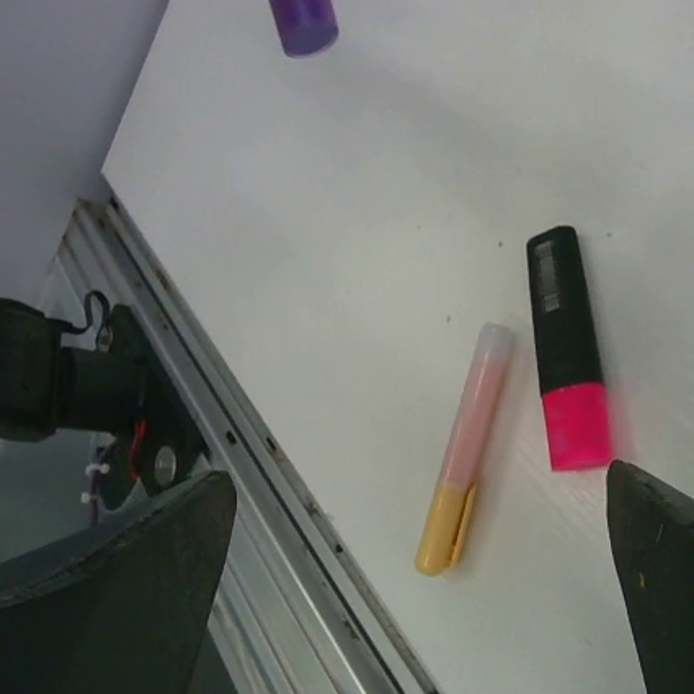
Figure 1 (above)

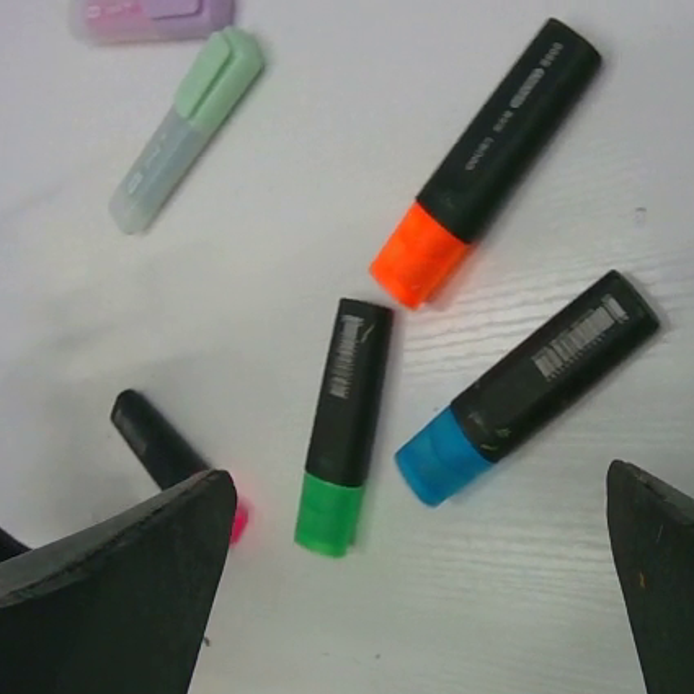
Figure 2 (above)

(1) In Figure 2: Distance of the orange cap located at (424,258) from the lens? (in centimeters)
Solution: 23.0
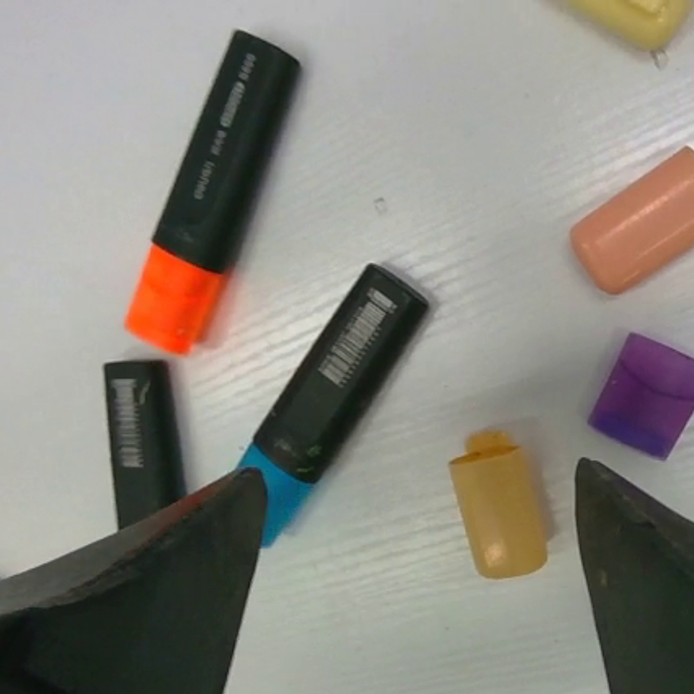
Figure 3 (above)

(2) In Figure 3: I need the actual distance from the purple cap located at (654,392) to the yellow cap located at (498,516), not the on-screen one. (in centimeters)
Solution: 6.0
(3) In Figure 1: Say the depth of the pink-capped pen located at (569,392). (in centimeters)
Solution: 25.9
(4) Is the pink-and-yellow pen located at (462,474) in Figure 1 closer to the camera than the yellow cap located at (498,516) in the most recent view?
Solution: no
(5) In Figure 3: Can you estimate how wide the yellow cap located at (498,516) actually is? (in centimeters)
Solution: 2.6
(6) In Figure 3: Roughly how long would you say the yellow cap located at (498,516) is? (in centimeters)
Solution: 4.7
